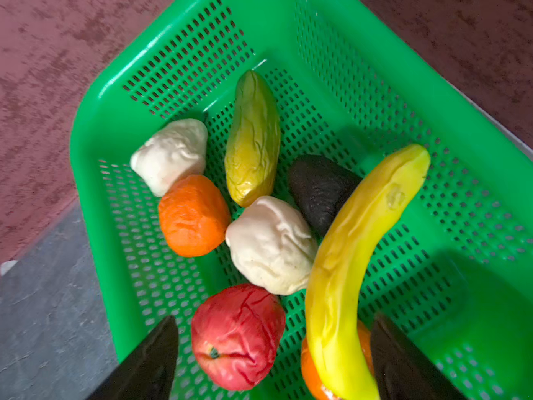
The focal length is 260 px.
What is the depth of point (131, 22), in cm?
26.9
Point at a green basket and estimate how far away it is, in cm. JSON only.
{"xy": [504, 159], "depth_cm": 12.7}
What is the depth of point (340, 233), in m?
0.16
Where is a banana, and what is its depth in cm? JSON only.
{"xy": [353, 271], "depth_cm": 15.1}
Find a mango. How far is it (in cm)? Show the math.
Pixel: (252, 140)
Edges: (229, 135), (280, 144)
Size in the image = √((280 − 229)² + (144 − 135)²) = 52 px
True size ≈ 4.8 cm
Depth = focal length × true size ÷ size in the image = 260 × 4.8 ÷ 52 = 24.0 cm
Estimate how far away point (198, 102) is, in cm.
30.8
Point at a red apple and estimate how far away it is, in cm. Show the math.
Pixel: (237, 337)
Edges: (191, 321), (277, 349)
Size in the image = √((277 − 191)² + (349 − 321)²) = 90 px
True size ≈ 6.7 cm
Depth = focal length × true size ÷ size in the image = 260 × 6.7 ÷ 90 = 19.4 cm
